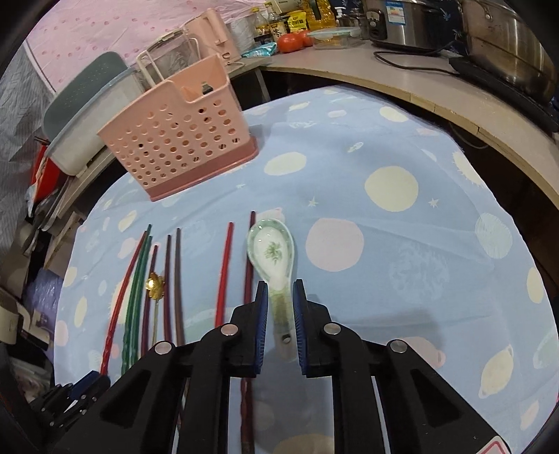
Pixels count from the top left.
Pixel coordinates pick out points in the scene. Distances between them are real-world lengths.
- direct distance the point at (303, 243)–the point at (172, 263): 14 cm
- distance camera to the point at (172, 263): 21 cm
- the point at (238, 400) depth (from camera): 12 cm
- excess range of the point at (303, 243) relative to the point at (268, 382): 5 cm
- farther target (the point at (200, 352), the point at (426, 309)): the point at (426, 309)
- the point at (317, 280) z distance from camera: 16 cm
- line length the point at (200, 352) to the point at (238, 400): 10 cm
